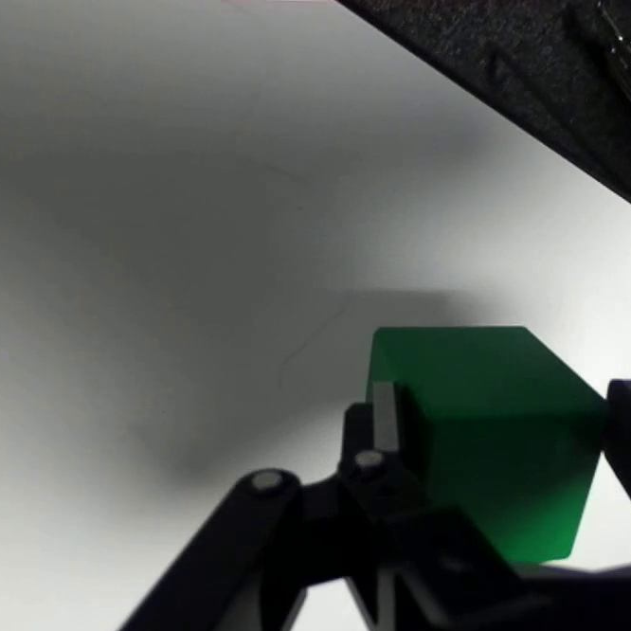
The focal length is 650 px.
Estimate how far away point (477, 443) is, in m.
0.156
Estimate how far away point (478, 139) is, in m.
0.224
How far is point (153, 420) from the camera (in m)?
0.268
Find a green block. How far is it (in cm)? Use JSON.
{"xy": [503, 413], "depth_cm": 15.5}
